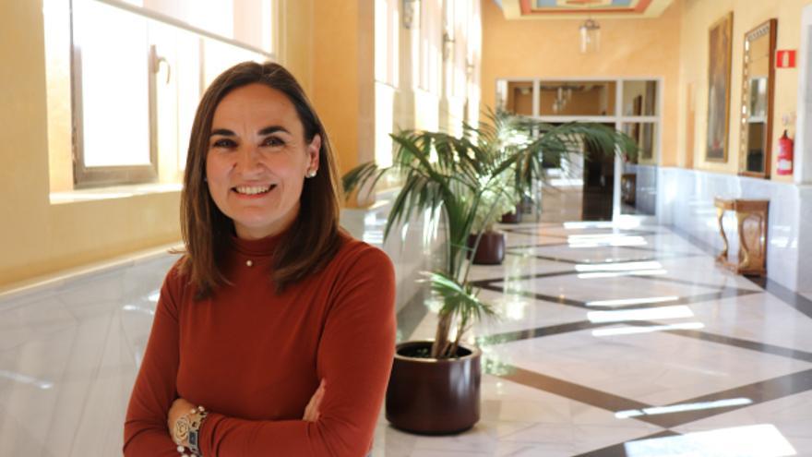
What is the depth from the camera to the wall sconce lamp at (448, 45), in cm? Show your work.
Edges: (447, 32), (447, 59)
True size parallel to the image plane ~ 35.3 cm
Size in pixels = 59 - 32 = 27 px
Focal length ~ 890 px
Distance = focal length * true size / size in pixels = 890 * 35.3 / 27 = 1163.6 cm
